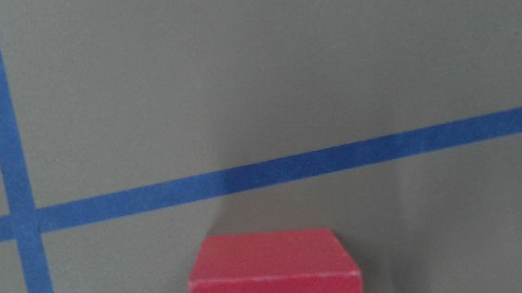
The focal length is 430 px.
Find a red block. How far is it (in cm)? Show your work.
Location: (277, 288)
Opposite edges: (189, 288), (361, 288)
Apparent size = 361 - 189 = 172 px
Real size ≈ 5.0 cm
Depth = focal length · real size / apparent size = 430 · 5.0 / 172 = 12.5 cm
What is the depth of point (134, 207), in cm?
17.5
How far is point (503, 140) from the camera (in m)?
0.175
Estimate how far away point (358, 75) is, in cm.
17.4
